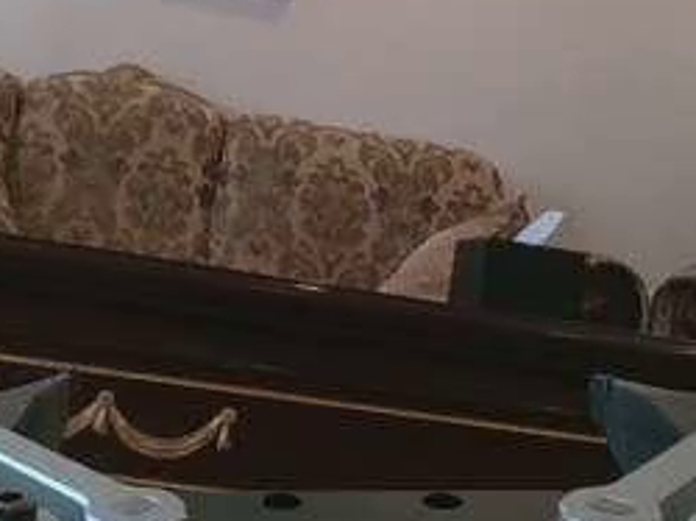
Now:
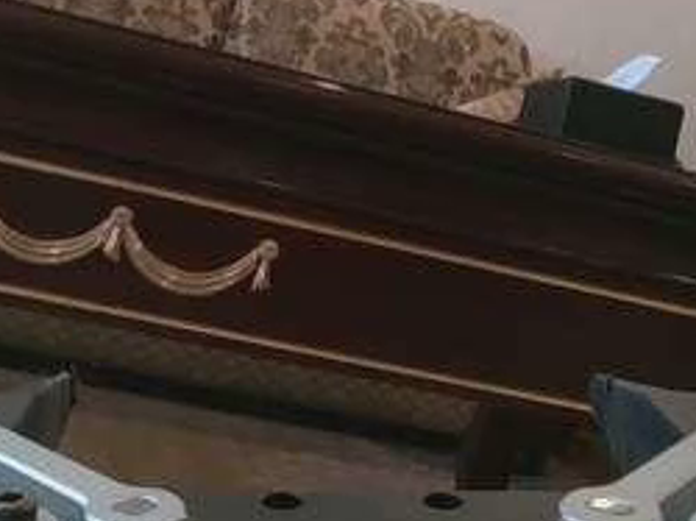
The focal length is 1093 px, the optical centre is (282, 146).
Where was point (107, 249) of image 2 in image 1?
[96, 426]
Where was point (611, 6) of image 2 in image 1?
[577, 123]
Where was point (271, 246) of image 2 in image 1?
[230, 413]
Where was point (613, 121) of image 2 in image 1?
[522, 280]
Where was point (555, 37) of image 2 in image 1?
[522, 160]
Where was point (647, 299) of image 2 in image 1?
[550, 431]
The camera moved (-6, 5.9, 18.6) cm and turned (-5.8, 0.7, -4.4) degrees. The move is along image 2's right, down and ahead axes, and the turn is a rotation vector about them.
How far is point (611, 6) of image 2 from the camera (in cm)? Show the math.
Same point in image 1: (577, 123)
Lens distortion: small
Corrected for the turn = (577, 123) rotated by (5.8, -0.7, 4.4) degrees = (570, 34)
Shift in x = 570 - 611 = -41 px
Pixels from centre = 570 - 282 = 288 px
Depth = (focal length × move right - pixels from centre × move ahead) / shift = (1093 × (-6) - 288 × 18.6) / (-41) = (-6558 - 5356.8) / (-41) = -11914.8 / (-41) = 290.6 cm
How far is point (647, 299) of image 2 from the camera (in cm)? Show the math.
Same point in image 1: (550, 431)
Lens distortion: small
Corrected for the turn = (550, 431) rotated by (5.8, -0.7, 4.4) degrees = (512, 334)
Shift in x = 512 - 647 = -135 px
Pixels from centre = 512 - 282 = 230 px
Depth = (focal length × move right - pixels from centre × move ahead) / shift = (1093 × (-6) - 230 × 18.6) / (-135) = (-6558 - 4278) / (-135) = -10836 / (-135) = 80.3 cm
